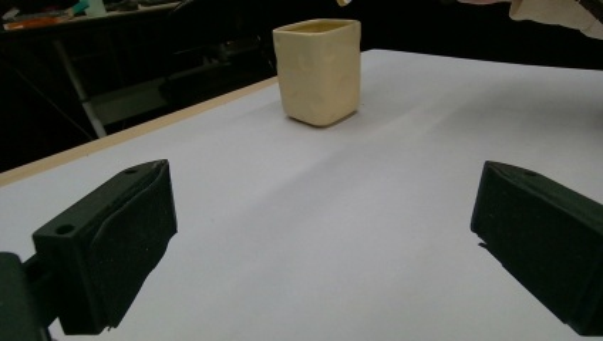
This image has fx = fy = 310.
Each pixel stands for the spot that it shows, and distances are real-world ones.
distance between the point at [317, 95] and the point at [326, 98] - 1 cm
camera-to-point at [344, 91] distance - 37 cm
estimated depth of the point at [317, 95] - 35 cm
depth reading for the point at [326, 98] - 35 cm
